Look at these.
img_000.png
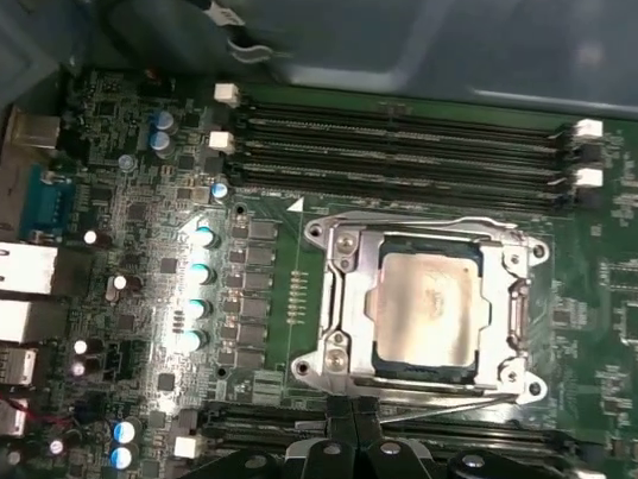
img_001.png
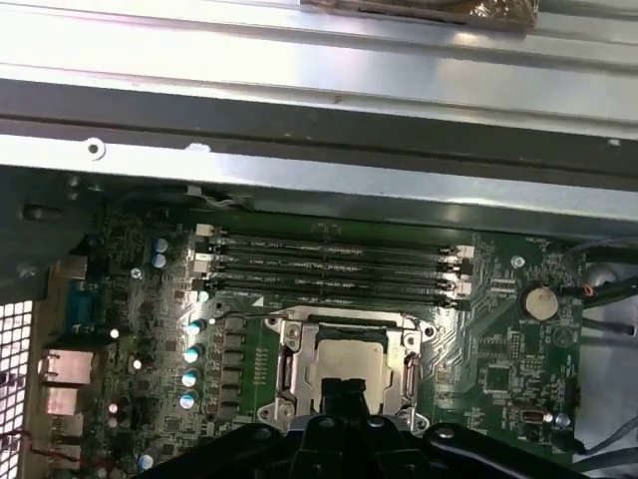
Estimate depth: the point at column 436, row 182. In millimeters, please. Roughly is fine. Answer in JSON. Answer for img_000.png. {"answer_mm": 200}
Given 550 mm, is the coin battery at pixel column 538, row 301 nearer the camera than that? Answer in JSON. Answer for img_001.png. {"answer": true}
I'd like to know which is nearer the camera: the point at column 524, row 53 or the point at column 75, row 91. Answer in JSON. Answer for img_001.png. {"answer": "point at column 75, row 91"}
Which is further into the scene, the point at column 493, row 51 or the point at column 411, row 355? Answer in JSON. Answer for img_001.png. {"answer": "point at column 493, row 51"}
